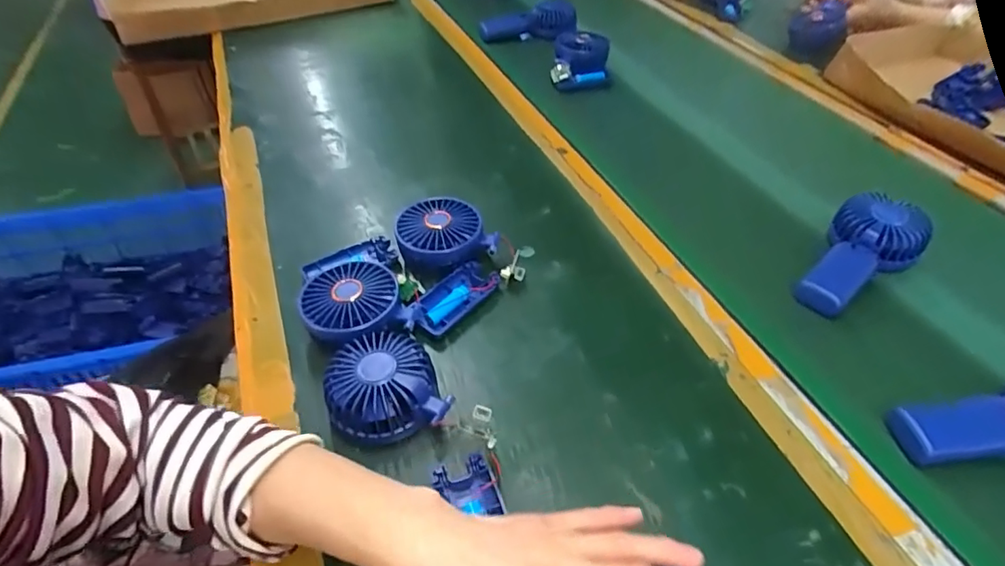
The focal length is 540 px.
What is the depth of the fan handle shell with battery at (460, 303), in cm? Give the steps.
Endpoints: (425, 331), (495, 271)
Physical size ≈ 8.8 cm
Size in pixels = √((495 − 425)² + (331 − 271)²) = 92 px
Depth = focal length × physical size / size in pixels = 540 × 8.8 / 92 = 51.7 cm
